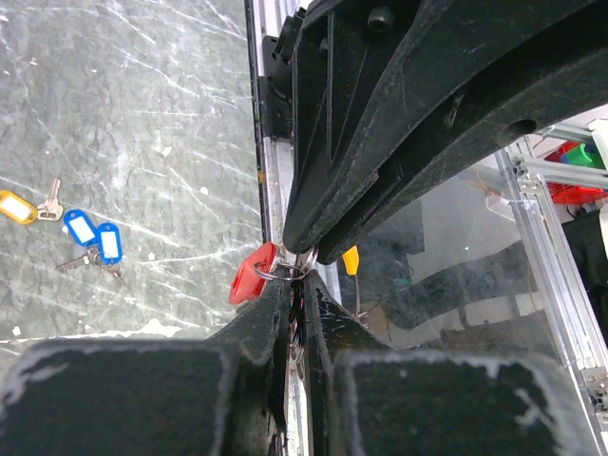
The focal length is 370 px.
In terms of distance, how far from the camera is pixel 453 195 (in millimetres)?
652

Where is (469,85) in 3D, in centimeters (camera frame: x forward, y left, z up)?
(9.1, -4.1, 3.6)

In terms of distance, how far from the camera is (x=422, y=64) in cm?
8.0

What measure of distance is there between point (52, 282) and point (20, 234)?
6.3 cm

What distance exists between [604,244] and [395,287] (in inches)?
24.93

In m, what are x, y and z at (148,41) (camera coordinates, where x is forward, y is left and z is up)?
(0.533, 0.223, 0.273)

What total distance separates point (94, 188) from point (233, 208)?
163 mm

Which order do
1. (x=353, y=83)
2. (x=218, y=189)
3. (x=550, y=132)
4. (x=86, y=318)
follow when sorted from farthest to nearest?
(x=550, y=132)
(x=218, y=189)
(x=86, y=318)
(x=353, y=83)

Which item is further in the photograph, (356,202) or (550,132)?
(550,132)

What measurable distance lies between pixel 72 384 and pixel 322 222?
0.097 m

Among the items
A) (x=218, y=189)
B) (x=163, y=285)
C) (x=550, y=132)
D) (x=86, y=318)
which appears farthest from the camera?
(x=550, y=132)

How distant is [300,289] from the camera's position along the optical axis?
0.128 meters

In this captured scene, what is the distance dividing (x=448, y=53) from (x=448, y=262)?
0.552 metres

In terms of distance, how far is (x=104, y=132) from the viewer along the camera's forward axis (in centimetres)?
46.0

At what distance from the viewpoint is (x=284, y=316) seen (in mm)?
91

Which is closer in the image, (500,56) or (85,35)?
(500,56)

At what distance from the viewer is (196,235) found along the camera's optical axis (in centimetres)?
45.3

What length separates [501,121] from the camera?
0.091 metres

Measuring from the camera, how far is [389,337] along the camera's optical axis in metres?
0.497

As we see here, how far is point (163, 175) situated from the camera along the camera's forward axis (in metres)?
0.467

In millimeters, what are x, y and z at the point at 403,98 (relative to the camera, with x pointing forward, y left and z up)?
(88, -24, 31)

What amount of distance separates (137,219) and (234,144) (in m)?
0.168

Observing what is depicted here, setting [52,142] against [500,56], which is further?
[52,142]
